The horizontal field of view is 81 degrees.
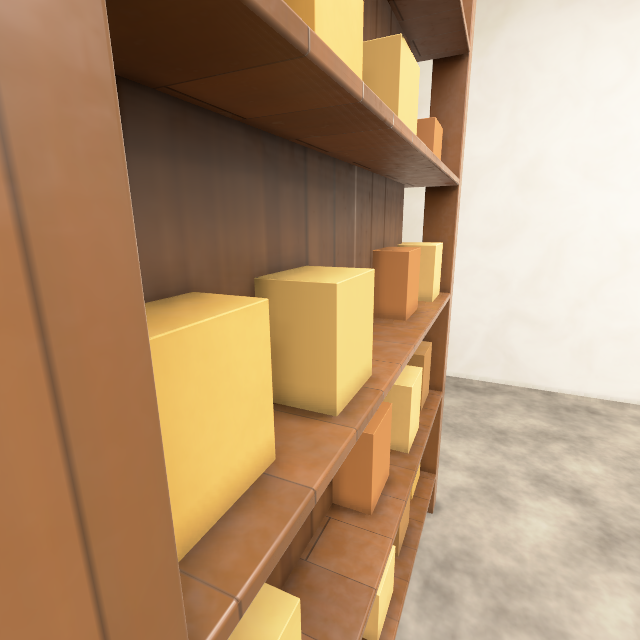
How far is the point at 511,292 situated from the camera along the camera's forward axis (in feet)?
10.242

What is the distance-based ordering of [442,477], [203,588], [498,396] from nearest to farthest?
[203,588], [442,477], [498,396]

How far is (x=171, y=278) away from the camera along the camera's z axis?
0.434 meters

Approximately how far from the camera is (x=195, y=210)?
45.7cm

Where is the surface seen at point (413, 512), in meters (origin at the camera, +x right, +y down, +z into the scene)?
(0.389, 0.800, 1.556)

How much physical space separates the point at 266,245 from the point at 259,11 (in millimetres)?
368

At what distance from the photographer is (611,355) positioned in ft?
9.604

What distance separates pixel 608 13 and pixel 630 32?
193mm

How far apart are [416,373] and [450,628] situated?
3.039ft

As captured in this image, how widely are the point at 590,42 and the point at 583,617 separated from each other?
333.3cm

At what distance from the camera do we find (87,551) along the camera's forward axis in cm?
17.4

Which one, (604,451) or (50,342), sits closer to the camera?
(50,342)

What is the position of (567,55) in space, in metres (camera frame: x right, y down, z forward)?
(1.736, -1.855, 2.624)

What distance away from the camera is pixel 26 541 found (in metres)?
0.149

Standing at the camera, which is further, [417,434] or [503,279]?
[503,279]

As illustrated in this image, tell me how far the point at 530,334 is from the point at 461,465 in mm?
1497

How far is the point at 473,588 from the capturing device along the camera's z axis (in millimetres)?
1476

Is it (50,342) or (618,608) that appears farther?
(618,608)

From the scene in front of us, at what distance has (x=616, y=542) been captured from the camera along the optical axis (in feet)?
5.513

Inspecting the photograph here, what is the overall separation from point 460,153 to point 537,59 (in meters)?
2.048

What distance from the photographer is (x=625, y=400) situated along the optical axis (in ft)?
9.704

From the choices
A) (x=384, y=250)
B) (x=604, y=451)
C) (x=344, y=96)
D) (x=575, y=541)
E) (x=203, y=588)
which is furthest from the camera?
(x=604, y=451)

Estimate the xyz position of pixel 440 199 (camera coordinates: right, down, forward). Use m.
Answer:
(0.484, -0.484, 1.502)
